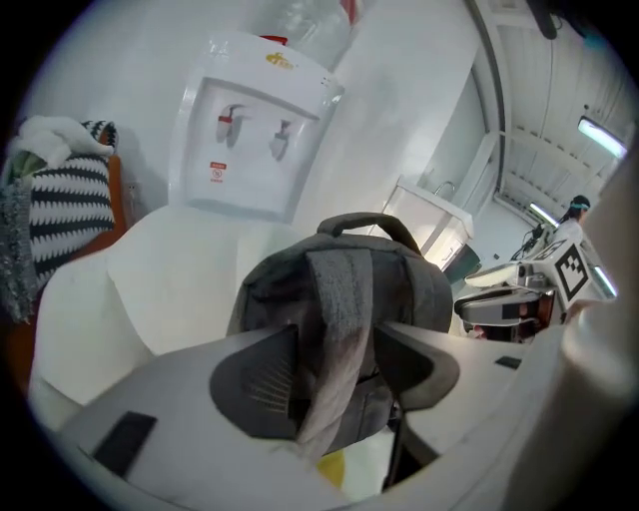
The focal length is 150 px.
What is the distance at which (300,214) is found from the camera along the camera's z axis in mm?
734

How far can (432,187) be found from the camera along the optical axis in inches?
55.68

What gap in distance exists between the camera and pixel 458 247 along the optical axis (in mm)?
1079

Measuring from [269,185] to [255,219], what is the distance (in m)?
0.092

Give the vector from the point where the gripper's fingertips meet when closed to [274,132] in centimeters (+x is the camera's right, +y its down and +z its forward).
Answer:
(-11.5, -29.3, 13.8)

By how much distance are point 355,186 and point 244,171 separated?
62.7cm

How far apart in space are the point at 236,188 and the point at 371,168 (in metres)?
0.710

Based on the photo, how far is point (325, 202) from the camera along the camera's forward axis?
2.490 ft

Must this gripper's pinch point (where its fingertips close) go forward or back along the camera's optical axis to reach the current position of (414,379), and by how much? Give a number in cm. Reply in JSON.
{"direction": "back", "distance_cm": 6.1}

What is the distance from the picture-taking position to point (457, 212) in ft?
2.032

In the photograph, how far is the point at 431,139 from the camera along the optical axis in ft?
2.576

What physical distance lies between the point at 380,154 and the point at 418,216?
0.420 meters

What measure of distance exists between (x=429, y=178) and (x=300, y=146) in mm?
1579

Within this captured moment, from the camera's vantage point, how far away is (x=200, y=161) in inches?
8.51

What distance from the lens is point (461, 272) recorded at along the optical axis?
1513 mm

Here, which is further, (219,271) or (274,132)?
(274,132)

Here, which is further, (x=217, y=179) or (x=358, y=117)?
(x=358, y=117)

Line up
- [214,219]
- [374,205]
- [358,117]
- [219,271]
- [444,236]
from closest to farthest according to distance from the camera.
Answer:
[219,271] → [214,219] → [358,117] → [444,236] → [374,205]

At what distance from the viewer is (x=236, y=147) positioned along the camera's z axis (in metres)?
0.238

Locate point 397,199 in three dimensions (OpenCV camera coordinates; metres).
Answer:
(0.462, -0.340, 0.907)

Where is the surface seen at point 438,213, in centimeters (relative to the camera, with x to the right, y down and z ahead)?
(61.9, -21.1, 71.4)

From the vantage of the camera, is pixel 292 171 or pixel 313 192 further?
pixel 313 192

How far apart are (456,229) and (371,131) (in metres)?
0.670

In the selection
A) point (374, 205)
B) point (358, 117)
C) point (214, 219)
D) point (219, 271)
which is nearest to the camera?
point (219, 271)

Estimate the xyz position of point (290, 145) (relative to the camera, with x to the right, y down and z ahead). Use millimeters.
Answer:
(-80, -228, 281)

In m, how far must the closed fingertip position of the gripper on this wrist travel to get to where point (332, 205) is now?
0.744

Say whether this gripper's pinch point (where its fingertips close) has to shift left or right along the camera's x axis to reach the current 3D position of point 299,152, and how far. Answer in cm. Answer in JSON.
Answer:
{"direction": "left", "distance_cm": 7.1}
